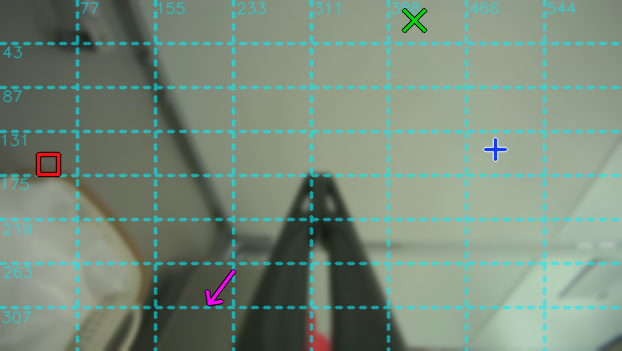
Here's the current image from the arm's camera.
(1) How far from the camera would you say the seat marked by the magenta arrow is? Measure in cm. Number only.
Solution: 56.2
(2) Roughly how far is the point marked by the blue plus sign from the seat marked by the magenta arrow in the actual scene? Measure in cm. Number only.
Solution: 79.8
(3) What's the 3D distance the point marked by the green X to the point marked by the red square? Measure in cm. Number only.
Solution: 71.8
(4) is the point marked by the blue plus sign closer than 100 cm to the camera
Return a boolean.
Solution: true
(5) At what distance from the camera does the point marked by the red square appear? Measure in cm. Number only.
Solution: 38.7
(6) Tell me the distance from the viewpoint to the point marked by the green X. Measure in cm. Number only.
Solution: 45.4
